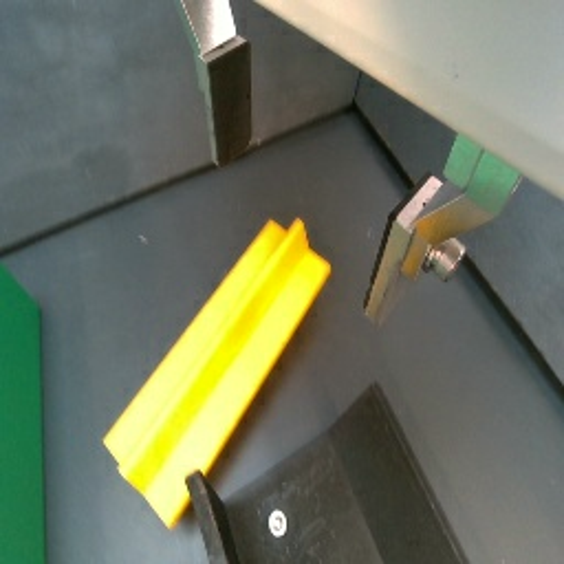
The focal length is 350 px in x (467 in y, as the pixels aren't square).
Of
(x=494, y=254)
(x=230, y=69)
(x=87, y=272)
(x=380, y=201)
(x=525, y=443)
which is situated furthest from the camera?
(x=380, y=201)

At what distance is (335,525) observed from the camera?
19.2 cm

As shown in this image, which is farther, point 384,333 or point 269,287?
point 384,333

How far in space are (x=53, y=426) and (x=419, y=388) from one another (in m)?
0.24

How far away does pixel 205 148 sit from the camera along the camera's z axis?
12.31 inches

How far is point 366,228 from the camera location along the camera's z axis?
0.29 meters

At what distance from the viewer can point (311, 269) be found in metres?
0.23

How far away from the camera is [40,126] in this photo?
0.893 feet

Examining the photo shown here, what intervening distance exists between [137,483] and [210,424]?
0.136ft

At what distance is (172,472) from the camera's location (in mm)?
179

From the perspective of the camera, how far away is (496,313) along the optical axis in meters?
0.26

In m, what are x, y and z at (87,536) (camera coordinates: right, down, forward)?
(-0.109, 0.109, 0.197)

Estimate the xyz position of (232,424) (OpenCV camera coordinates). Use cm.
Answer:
(-2.4, 5.8, 19.1)

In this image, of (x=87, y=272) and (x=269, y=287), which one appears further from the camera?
(x=87, y=272)

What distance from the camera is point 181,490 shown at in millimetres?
176

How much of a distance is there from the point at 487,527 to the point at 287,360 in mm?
139

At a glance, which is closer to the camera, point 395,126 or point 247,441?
point 247,441

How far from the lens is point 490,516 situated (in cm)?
19.9

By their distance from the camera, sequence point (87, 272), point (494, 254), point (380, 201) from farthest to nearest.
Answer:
point (380, 201) → point (87, 272) → point (494, 254)

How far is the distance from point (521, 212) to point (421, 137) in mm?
92

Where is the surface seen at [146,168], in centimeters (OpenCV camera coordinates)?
(-11.3, -7.6, 30.0)

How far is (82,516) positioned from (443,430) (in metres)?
0.23

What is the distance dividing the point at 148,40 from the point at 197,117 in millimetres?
58
